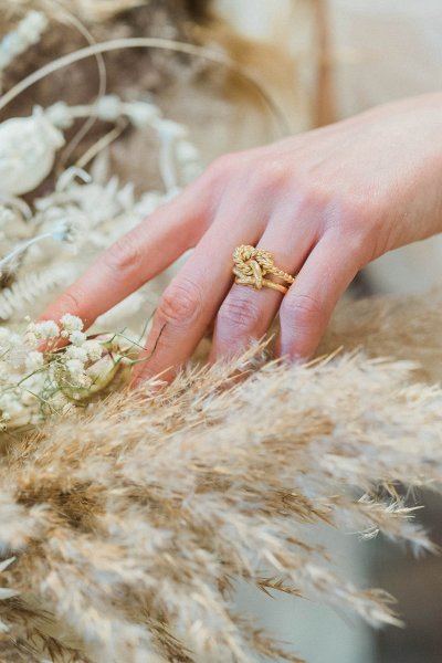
How much length does the gold ring at pixel column 258, row 269 have, in cm? Just the number.
2.0
How far is the gold ring at pixel column 258, row 269 from where the picture was taken, in cm? Just the number.
33.2
